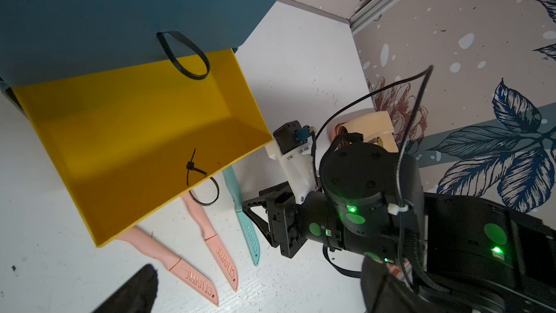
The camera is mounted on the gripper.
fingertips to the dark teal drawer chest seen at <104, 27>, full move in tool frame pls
left by 9.3 cm; up by 9.1 cm; forward by 8.3 cm

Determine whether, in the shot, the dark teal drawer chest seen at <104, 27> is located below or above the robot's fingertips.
above

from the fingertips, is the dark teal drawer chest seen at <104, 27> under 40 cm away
yep

